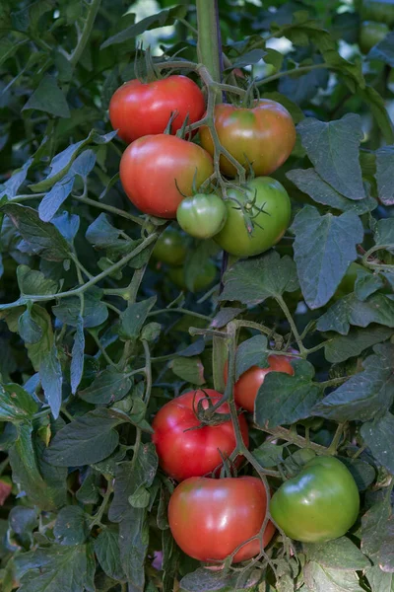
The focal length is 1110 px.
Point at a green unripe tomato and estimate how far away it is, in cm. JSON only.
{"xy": [317, 501], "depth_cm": 85.9}
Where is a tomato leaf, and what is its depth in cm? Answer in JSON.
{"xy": [324, 252], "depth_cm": 87.4}
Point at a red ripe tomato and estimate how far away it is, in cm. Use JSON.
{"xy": [219, 517], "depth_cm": 89.4}
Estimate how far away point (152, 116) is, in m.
0.956
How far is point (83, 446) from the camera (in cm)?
93.1
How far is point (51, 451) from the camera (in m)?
0.935
